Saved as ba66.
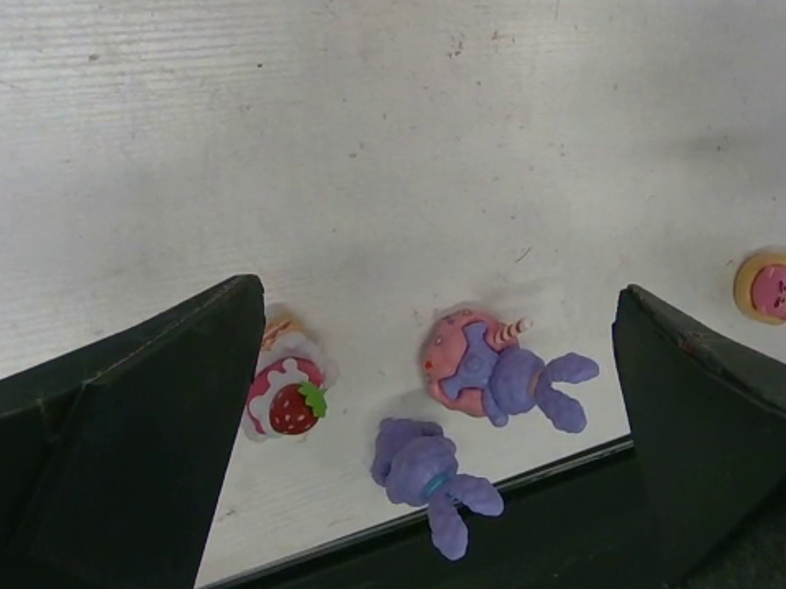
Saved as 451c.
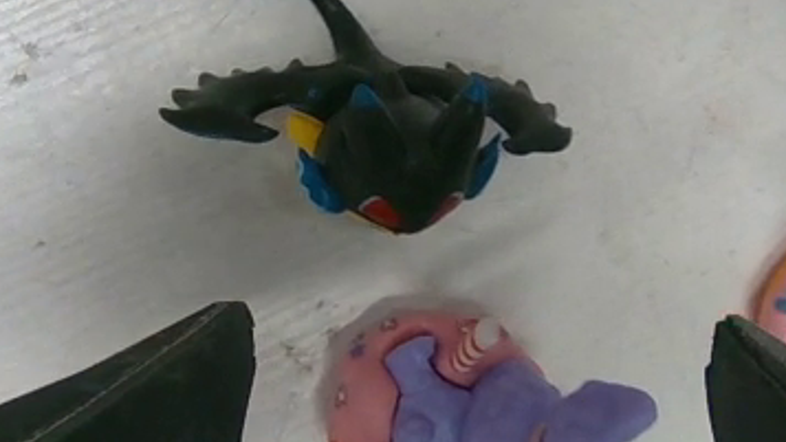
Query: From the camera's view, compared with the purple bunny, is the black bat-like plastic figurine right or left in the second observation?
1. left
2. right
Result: 1. left
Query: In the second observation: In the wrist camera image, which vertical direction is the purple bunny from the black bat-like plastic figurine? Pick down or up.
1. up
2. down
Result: 2. down
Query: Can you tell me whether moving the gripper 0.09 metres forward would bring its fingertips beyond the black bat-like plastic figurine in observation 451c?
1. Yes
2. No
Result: 1. Yes
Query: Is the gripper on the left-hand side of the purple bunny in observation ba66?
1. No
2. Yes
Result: 1. No
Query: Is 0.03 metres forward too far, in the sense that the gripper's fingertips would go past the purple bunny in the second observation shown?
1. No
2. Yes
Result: 2. Yes
